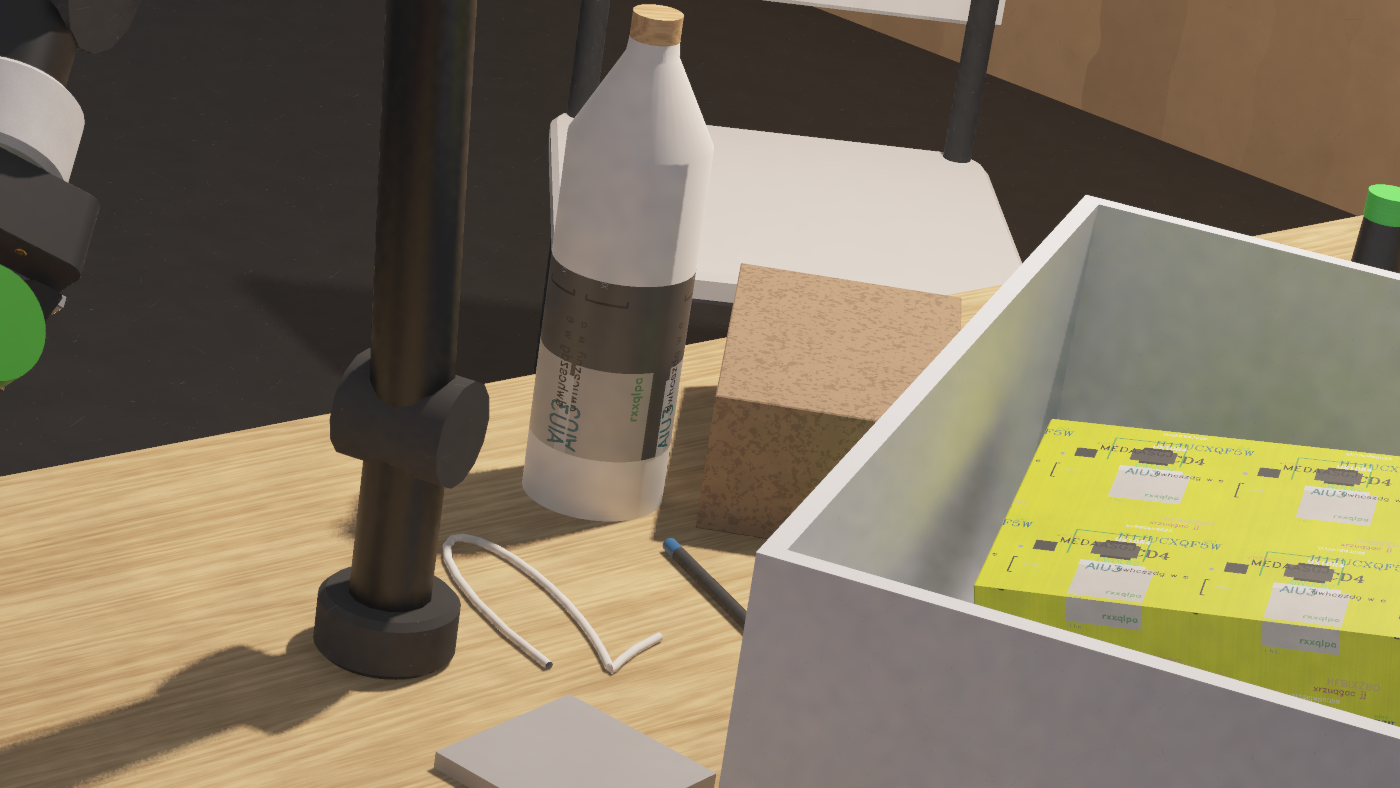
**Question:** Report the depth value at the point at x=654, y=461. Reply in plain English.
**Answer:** The camera sees the point at x=654, y=461 at a depth of 205 cm.

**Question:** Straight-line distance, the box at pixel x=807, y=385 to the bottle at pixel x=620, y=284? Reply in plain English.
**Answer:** The 3D distance between the box at pixel x=807, y=385 and the bottle at pixel x=620, y=284 comes to 15 cm.

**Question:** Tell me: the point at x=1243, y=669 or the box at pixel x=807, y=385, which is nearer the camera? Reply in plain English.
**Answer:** Between the point at x=1243, y=669 and the box at pixel x=807, y=385, the lens is nearest to the point at x=1243, y=669.

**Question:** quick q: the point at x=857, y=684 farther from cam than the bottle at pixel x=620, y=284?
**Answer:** no

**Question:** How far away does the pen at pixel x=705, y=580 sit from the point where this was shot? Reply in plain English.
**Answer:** The estimated depth of the pen at pixel x=705, y=580 from the camera is 198 cm.

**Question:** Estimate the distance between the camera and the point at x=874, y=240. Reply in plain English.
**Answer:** The z-distance from the camera to the point at x=874, y=240 is 312 cm.

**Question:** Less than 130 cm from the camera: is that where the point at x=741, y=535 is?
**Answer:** no

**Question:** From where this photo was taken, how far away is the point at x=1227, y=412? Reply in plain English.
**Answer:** By my estimate, the point at x=1227, y=412 is 206 cm from the camera.

